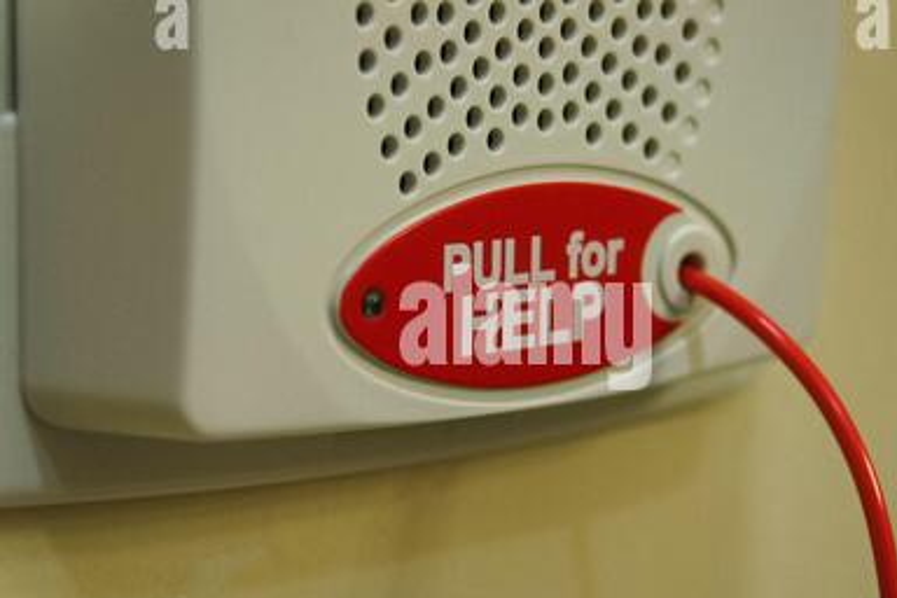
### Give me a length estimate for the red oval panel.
2.1in

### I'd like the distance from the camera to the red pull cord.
15.7in

